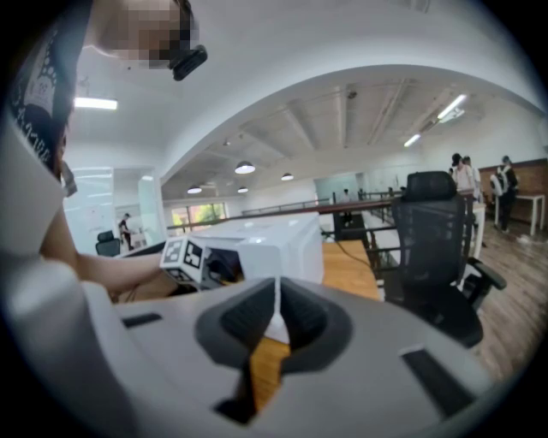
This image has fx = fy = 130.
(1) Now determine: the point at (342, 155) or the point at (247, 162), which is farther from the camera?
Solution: The point at (342, 155)
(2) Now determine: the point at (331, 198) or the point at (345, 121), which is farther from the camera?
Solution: The point at (331, 198)
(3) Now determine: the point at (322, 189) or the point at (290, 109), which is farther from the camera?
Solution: The point at (322, 189)
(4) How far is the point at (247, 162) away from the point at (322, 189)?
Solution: 3.53 m
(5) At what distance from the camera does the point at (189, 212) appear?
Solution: 4.74 m
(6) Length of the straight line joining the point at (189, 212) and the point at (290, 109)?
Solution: 5.17 m
